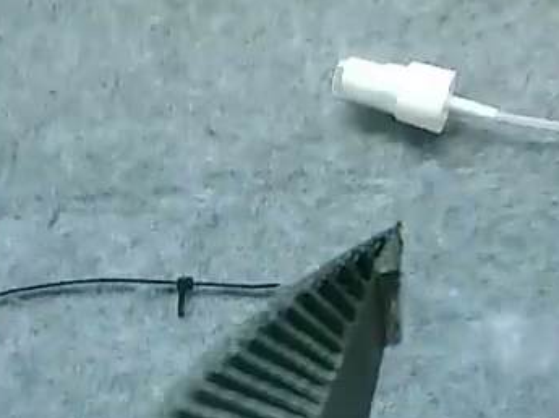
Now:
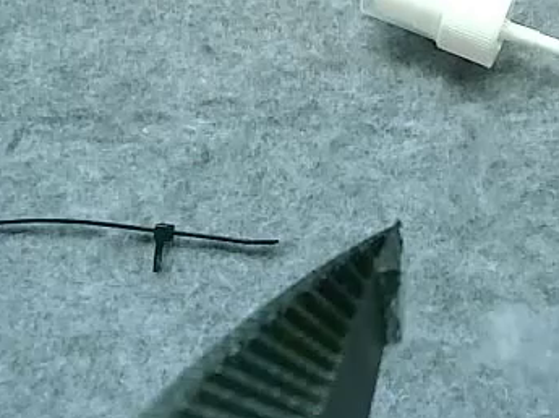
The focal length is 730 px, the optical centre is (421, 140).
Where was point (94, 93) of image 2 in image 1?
[119, 173]
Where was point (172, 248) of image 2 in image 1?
[192, 296]
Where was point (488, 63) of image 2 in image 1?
[438, 130]
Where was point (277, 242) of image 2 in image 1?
[279, 285]
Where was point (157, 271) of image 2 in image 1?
[181, 316]
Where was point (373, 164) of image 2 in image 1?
[352, 216]
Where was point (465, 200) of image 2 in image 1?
[428, 240]
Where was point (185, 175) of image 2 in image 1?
[199, 236]
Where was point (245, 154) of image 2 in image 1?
[247, 215]
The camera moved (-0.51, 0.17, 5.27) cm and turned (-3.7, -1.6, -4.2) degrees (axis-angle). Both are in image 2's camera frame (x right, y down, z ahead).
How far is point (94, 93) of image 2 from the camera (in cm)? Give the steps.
Match in image 1: (119, 173)
Lens distortion: small
Without the rotation = (119, 173) rotated by (3.7, 1.6, 4.2) degrees = (143, 105)
Disparity in x = 143 - 94 = 49 px
Pixels from centre = 143 - 421 = -278 px
Depth = (focal length * move right - pixels from centre * move ahead) / disparity = (730 * (-0.51) - (-278) * 5.27) / 49 = (-372.3 - (-1465.06)) / 49 = 1092.76 / 49 = 22.3 cm
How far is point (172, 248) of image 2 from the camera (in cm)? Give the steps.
Match in image 1: (192, 296)
Lens distortion: small
Without the rotation = (192, 296) rotated by (3.7, 1.6, 4.2) degrees = (208, 230)
Disparity in x = 208 - 172 = 36 px
Pixels from centre = 208 - 421 = -213 px
Depth = (focal length * move right - pixels from centre * move ahead) / disparity = (730 * (-0.51) - (-213) * 5.27) / 36 = (-372.3 - (-1122.51)) / 36 = 750.21 / 36 = 20.8 cm
